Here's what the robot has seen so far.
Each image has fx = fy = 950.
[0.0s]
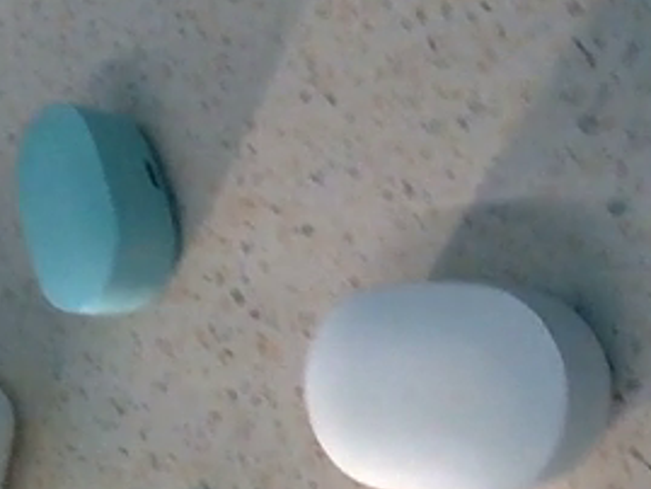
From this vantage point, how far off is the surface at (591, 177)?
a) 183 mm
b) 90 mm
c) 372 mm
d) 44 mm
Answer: a
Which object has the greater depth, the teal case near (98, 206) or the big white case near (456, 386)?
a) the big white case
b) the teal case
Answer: b
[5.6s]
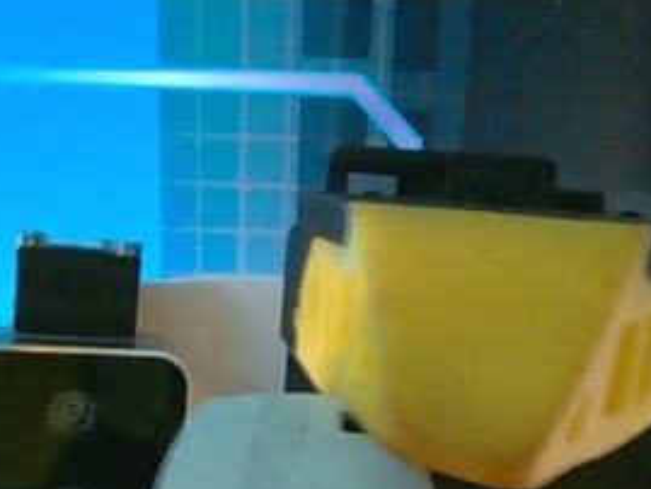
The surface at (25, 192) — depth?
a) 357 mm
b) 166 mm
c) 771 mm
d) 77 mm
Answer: c
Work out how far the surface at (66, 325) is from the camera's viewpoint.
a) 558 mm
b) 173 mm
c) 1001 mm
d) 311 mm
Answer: b
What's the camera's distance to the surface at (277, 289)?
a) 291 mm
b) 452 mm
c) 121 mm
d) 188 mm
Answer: d
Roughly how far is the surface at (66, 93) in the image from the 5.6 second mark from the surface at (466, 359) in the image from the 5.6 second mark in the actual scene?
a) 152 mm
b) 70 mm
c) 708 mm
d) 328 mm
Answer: c
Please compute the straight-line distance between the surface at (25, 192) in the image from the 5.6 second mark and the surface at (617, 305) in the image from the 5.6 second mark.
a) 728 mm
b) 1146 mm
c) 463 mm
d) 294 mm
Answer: a
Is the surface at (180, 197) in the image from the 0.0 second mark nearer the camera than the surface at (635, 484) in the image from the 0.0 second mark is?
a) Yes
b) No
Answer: b
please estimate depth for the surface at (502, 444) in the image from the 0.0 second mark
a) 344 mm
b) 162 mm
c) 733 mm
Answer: b
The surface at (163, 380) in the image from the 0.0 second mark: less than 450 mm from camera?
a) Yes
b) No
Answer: a
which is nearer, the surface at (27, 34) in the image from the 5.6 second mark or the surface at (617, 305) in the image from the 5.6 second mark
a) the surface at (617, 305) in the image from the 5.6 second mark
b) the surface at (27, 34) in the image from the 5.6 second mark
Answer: a
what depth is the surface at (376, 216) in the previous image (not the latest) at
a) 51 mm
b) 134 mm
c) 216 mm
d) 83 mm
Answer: c
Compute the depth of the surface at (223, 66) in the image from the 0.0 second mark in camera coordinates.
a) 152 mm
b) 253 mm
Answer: b
